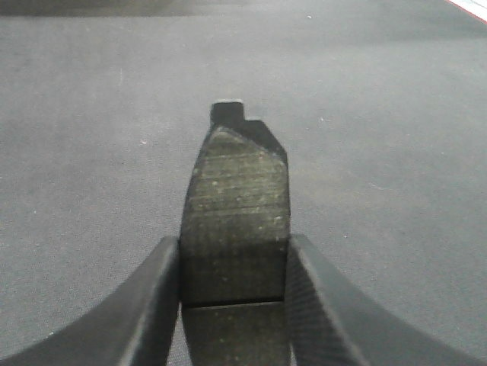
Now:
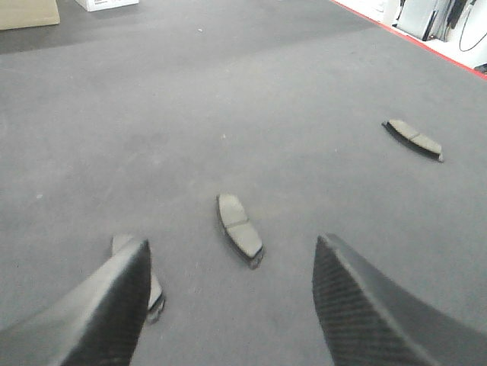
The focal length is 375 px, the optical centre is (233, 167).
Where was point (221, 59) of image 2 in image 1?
[328, 46]
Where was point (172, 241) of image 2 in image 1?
hidden
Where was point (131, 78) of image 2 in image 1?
[237, 52]
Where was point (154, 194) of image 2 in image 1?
hidden
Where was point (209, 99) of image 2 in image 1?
[311, 82]
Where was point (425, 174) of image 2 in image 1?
out of view
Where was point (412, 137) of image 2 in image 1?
out of view
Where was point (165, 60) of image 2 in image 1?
[272, 41]
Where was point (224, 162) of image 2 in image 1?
[319, 143]
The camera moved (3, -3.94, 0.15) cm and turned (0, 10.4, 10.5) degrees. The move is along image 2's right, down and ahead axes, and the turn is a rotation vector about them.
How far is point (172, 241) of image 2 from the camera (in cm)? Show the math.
Same point in image 1: hidden, so can't triangulate
Depth ≈ 44.9 cm
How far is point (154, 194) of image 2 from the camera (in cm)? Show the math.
Same point in image 1: hidden, so can't triangulate
Depth ≈ 50.1 cm
